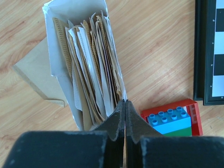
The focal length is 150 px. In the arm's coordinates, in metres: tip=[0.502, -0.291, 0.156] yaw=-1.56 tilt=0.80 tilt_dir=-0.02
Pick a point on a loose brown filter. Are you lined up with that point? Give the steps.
Loose brown filter: pixel (35, 73)
Where the gripper would land if lowered vertically: (123, 87)
Offset right in the image ≈ -0.160 m
Offset up in the image ≈ 0.026 m
Image right, in the arm's axes = (cos(yaw), sin(yaw)) = (cos(-1.56), sin(-1.56)) = (0.011, -1.000)
Image up, in the arm's axes = (-sin(yaw), cos(yaw)) = (1.000, 0.011)
Move = offset right * image right + offset up * image up = -0.160 * (0.011, -1.000) + 0.026 * (1.000, 0.011) = (0.024, 0.160) m
New position = tip + move = (0.502, -0.291) + (0.024, 0.160) = (0.526, -0.131) m
Length of the move = sqrt(0.024^2 + 0.160^2) = 0.162 m
Lined up (within 0.02 m)? 0.162 >= 0.02, so no
